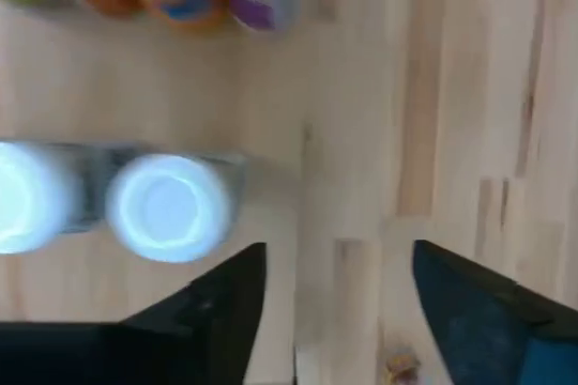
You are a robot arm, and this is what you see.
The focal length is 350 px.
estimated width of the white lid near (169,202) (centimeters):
5.0
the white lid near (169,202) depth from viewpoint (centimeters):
13.9
